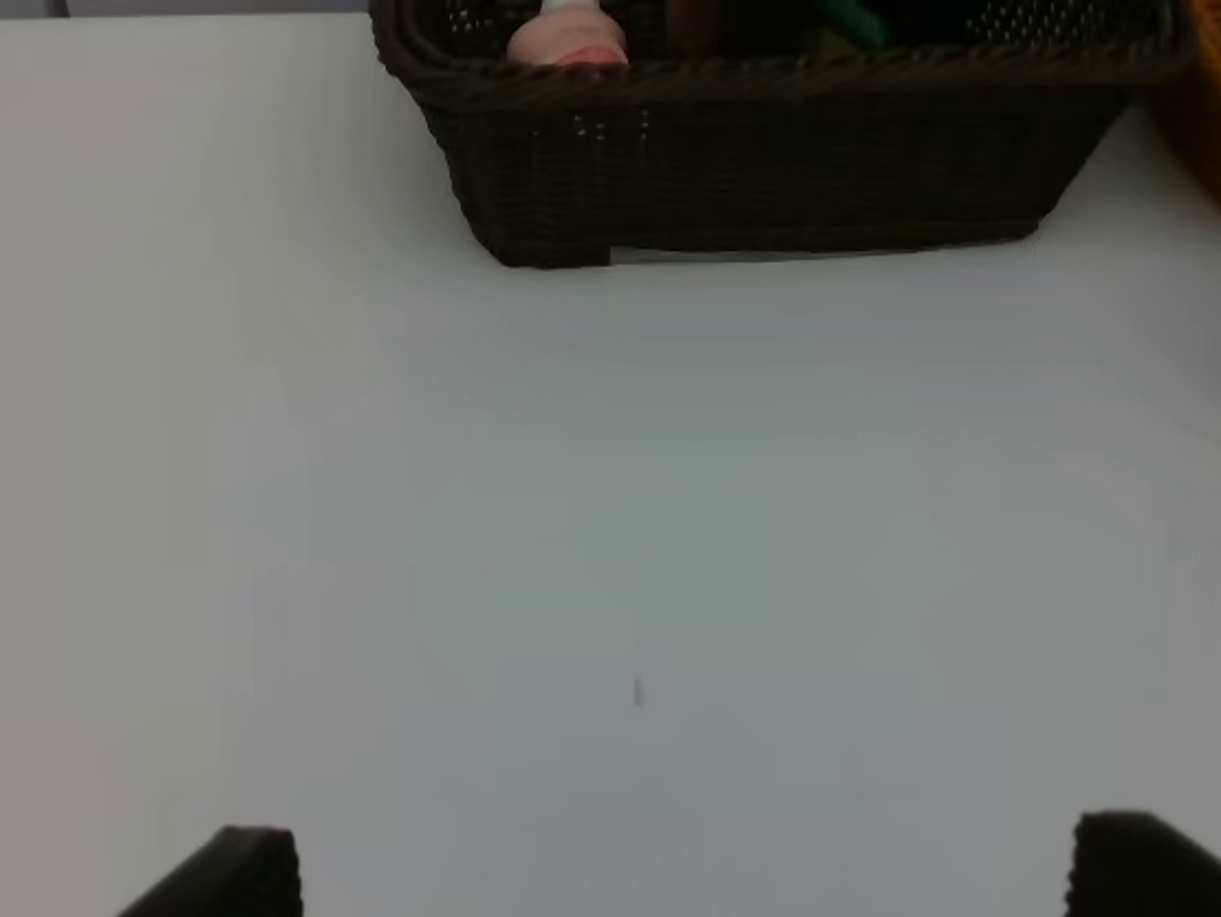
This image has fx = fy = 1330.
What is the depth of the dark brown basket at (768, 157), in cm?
50.4
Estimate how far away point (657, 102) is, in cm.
47.1
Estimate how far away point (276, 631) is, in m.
0.45
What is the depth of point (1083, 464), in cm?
51.9
